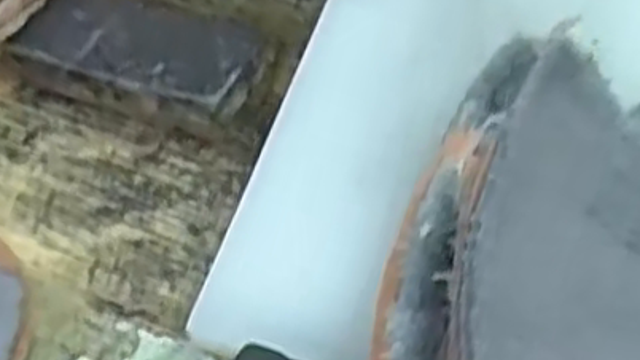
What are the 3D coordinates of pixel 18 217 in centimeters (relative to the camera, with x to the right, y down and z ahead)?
(-16.8, 2.1, 55.4)

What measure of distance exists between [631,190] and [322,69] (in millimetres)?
212

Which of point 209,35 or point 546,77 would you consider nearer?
point 546,77

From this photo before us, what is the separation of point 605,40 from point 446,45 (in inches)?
3.25

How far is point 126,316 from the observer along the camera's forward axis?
0.49m

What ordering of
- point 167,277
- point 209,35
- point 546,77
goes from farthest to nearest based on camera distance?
1. point 209,35
2. point 167,277
3. point 546,77

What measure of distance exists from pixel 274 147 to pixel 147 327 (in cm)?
11.0

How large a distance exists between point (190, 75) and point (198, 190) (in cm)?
7.4

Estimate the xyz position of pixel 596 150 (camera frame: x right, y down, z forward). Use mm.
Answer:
(103, -11, 362)

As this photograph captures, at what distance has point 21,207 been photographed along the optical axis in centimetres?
56.1

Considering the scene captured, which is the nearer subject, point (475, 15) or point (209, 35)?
point (475, 15)

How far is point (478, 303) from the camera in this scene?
0.32 m

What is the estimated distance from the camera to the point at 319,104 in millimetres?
512

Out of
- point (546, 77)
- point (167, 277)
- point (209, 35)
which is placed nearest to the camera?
point (546, 77)

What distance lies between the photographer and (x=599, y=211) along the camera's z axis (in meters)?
0.35

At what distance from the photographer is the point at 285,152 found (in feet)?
1.64

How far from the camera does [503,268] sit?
330 mm

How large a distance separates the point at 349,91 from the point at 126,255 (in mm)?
148

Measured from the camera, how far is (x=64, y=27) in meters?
0.64

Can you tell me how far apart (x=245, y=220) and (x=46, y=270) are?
116mm

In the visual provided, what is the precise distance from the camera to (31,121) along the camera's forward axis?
0.63 metres

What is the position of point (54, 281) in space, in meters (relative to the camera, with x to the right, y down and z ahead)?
(-0.136, 0.052, 0.509)
